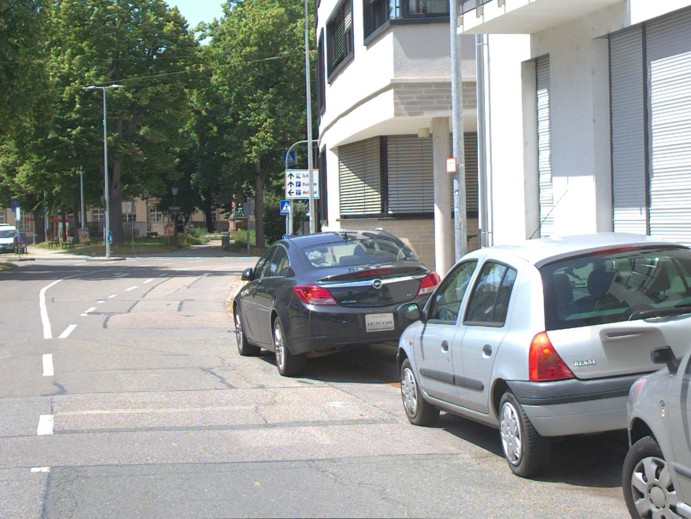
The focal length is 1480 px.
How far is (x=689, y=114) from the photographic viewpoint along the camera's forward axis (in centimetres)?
1469

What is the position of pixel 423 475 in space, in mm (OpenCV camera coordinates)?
(501, 1384, 9577)

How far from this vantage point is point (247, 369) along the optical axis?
16.9 meters

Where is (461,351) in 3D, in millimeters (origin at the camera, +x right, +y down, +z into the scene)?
(800, 635, 10266)

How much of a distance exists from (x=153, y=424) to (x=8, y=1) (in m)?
41.2

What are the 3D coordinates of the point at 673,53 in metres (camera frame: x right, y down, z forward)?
(3.31, -2.06, 15.00)

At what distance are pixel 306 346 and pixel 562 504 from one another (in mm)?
6485

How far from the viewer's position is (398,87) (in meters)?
26.2

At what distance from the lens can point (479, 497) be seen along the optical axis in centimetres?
882

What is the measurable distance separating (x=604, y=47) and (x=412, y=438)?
668 centimetres

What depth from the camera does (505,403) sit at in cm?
957

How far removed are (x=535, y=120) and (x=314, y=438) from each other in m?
8.60

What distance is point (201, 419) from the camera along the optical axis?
40.8ft

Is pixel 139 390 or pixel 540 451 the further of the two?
pixel 139 390

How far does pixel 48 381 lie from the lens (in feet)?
51.6

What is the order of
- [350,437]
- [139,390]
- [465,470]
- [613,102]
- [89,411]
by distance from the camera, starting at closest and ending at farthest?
[465,470], [350,437], [89,411], [139,390], [613,102]

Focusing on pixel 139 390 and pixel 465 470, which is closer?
pixel 465 470

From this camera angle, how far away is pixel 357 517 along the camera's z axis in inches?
322

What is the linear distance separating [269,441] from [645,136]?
21.7ft

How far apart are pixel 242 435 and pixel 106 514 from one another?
3393 mm

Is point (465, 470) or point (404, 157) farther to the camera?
point (404, 157)

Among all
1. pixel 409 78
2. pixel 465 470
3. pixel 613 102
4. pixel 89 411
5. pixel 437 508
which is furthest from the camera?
pixel 409 78

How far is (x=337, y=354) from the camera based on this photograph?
50.1ft
